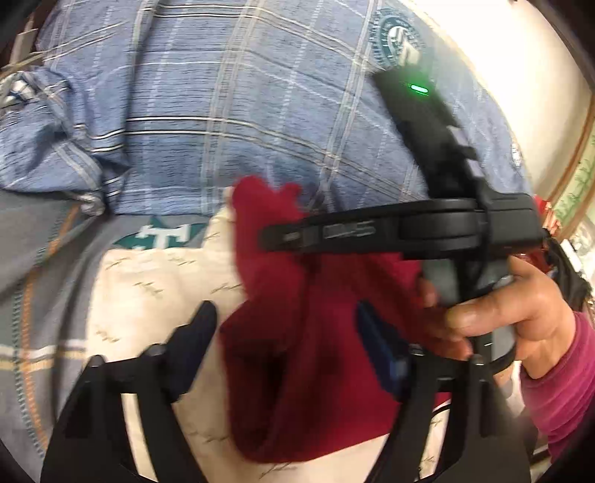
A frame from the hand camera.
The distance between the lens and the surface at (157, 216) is 0.248 meters.
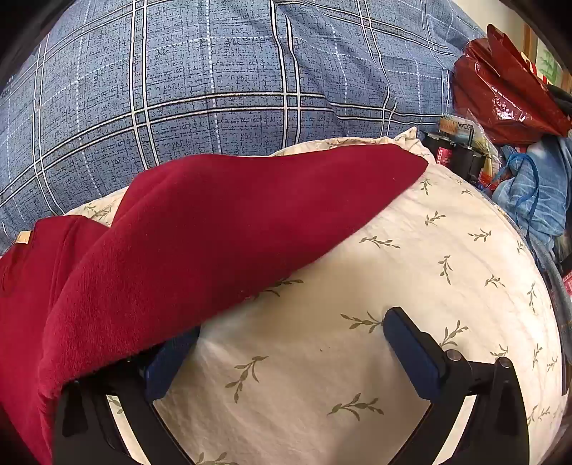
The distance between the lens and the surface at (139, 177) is 0.119 meters.
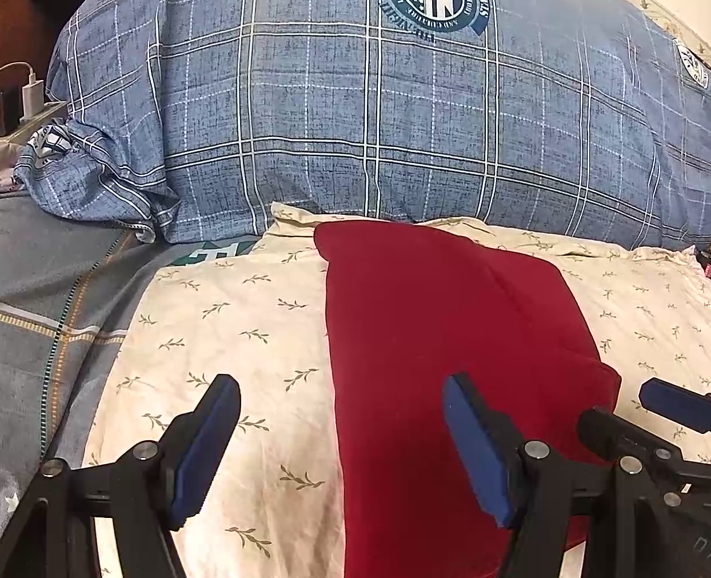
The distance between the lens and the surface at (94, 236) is 0.303 meters.
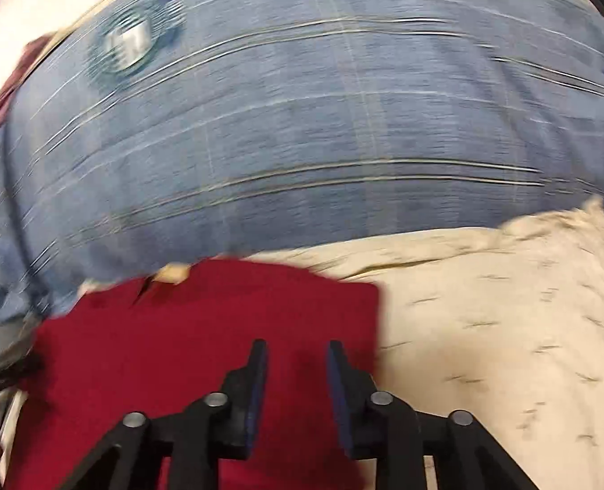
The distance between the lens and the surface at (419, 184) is 0.253 meters.
